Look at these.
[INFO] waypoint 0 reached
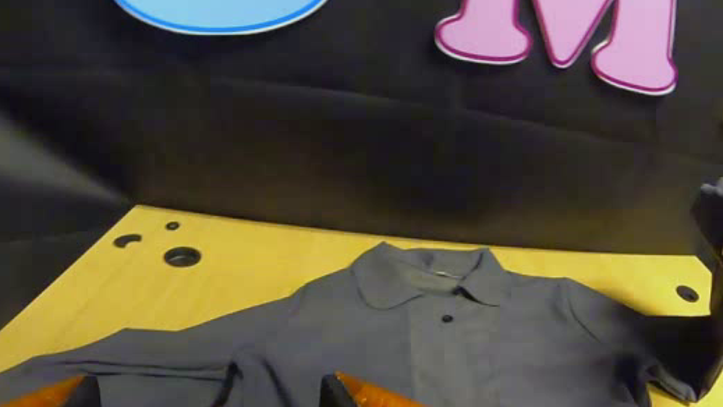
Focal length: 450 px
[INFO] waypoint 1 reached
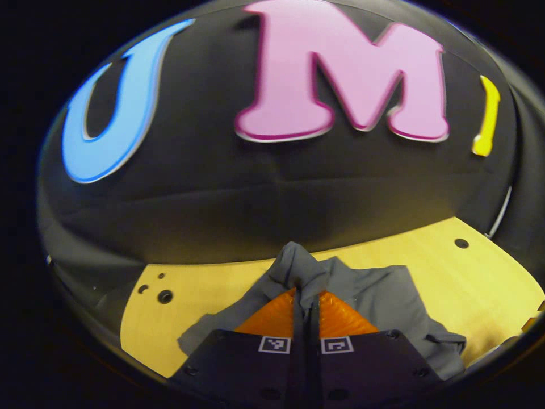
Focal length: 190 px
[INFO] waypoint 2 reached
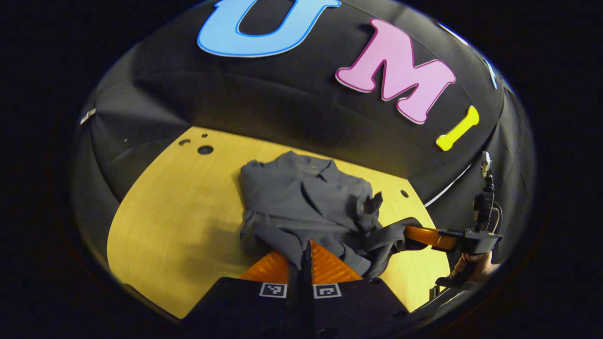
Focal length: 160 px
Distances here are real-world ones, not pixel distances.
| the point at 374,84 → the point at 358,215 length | 38.9cm |
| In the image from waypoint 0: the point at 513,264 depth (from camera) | 68.1cm |
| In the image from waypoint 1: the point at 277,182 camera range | 26.6cm |
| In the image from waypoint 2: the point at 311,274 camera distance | 7.9cm |
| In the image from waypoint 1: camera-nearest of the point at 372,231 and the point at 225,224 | the point at 225,224 |
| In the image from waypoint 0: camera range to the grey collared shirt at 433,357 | 46.6cm |
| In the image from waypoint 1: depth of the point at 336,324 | 7.8cm |
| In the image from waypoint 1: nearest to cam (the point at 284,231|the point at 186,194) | the point at 186,194 |
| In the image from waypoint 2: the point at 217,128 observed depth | 48.2cm |
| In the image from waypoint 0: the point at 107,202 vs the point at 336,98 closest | the point at 336,98 |
